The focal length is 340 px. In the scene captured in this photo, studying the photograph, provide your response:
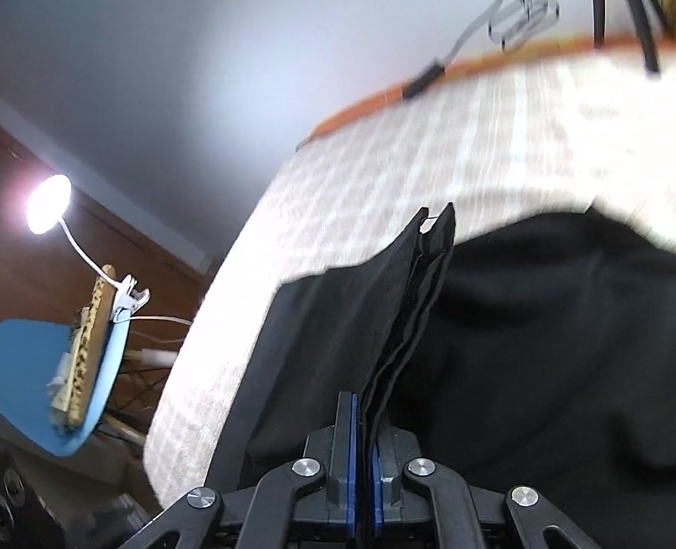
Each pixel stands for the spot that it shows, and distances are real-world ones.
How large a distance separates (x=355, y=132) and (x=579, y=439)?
42.3 centimetres

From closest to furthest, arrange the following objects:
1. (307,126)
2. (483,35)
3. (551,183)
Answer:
(551,183)
(483,35)
(307,126)

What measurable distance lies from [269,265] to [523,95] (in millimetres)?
315

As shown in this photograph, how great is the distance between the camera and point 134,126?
78.2 centimetres

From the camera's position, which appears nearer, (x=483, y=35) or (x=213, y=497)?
(x=213, y=497)

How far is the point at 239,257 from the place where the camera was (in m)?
0.44

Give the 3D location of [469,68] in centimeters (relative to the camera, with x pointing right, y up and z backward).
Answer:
(15.5, 25.8, -33.3)

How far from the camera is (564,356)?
121 millimetres

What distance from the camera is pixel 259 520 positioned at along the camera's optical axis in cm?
5.4

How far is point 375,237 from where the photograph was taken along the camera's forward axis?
26.5 centimetres

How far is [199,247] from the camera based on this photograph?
1466mm

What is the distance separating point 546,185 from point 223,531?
0.24m

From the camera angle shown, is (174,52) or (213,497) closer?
(213,497)

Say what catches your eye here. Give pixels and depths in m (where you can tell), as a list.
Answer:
- blue chair (51,365)
- clip-on lamp (48,202)
- fabric (419,284)
- pants (597,371): 0.107 m
- bed cover (542,142): 0.204 m

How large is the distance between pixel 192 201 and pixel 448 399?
1153mm

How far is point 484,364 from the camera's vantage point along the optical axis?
0.484 ft

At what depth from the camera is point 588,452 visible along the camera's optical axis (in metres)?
0.09

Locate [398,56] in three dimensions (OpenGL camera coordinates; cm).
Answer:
(8.0, 31.4, -40.0)
